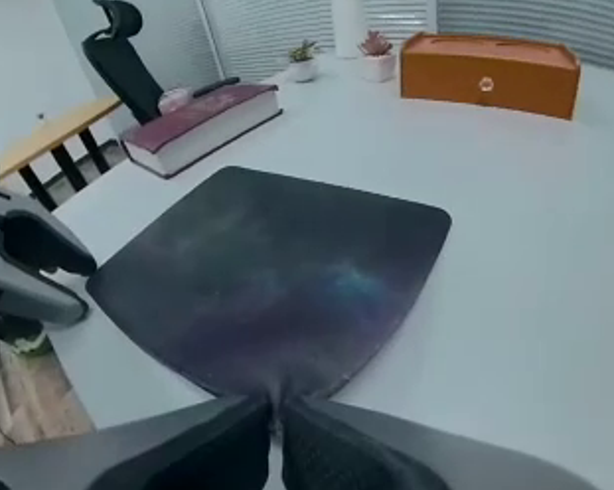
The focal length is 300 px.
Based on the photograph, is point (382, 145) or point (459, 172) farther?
point (382, 145)

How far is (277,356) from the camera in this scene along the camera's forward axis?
15.8cm

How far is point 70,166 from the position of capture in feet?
3.829

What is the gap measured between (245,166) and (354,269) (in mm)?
207

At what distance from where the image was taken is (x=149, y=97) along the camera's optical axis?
1.025m

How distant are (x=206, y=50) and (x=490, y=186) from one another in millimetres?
1687

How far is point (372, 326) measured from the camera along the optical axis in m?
0.165

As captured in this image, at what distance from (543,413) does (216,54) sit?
177.4 centimetres

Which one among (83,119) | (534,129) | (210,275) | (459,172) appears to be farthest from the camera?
(83,119)

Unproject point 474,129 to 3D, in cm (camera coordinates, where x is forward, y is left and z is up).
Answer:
(32.1, -20.0, 13.6)

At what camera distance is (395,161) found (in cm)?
29.3

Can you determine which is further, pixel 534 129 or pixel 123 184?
pixel 123 184

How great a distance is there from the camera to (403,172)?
27.5cm

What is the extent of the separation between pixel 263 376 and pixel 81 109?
5.960 feet

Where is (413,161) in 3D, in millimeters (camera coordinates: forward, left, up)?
(288, -108, 84)

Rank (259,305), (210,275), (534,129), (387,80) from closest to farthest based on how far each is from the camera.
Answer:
1. (259,305)
2. (210,275)
3. (534,129)
4. (387,80)

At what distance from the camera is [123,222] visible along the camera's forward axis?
0.304m

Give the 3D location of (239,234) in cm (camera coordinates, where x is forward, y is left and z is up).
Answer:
(24.6, 5.6, 0.9)

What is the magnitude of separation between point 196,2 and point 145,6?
521mm

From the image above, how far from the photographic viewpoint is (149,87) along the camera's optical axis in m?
1.067

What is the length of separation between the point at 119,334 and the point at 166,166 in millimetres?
237

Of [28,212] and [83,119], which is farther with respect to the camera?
[83,119]

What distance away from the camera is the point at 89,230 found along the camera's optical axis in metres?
0.307
